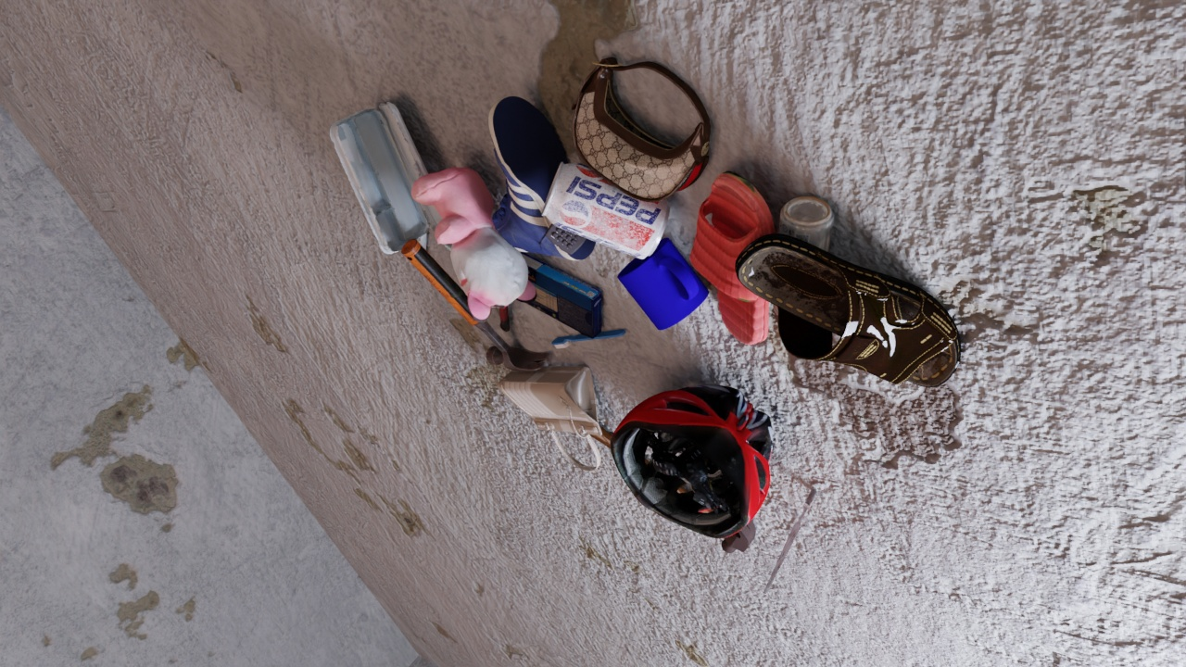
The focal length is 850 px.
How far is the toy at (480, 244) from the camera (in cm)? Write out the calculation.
Opposite edges: (438, 171), (507, 306)
True span across the view ≈ 21.0 cm
Span in the image = √((507 - 438)² + (306 - 171)²) = 152 px
Depth = focal length · true span / span in the image = 850 · 21.0 / 152 = 117.4 cm
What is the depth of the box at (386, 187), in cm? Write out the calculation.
Opposite edges: (362, 111), (424, 247)
True span across the view ≈ 21.7 cm
Span in the image = √((424 - 362)² + (247 - 111)²) = 149 px
Depth = focal length · true span / span in the image = 850 · 21.7 / 149 = 123.8 cm
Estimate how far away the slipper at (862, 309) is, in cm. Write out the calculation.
Opposite edges: (735, 272), (959, 360)
True span across the view ≈ 24.5 cm
Span in the image = √((959 - 735)² + (360 - 272)²) = 241 px
Depth = focal length · true span / span in the image = 850 · 24.5 / 241 = 86.4 cm
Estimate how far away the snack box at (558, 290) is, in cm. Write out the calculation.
Opposite edges: (524, 253), (599, 333)
True span across the view ≈ 16.1 cm
Span in the image = √((599 - 524)² + (333 - 253)²) = 110 px
Depth = focal length · true span / span in the image = 850 · 16.1 / 110 = 124.4 cm
